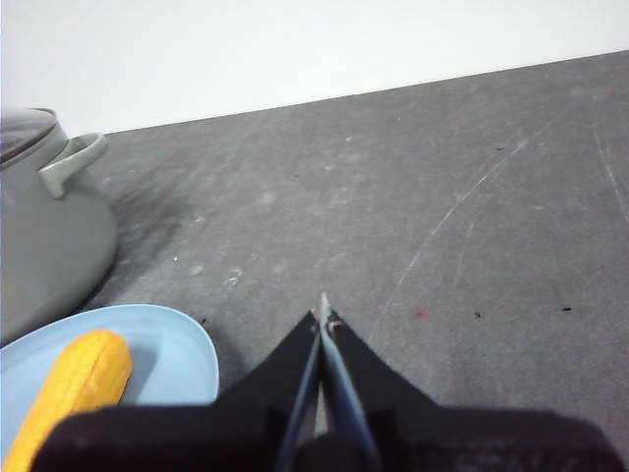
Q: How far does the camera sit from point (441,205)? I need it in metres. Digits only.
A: 0.404
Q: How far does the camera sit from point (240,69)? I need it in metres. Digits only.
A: 0.743
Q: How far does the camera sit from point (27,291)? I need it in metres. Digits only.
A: 0.319
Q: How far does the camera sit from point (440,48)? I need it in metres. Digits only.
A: 0.688
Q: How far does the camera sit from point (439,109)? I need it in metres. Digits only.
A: 0.608
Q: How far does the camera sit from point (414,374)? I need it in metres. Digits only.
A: 0.258
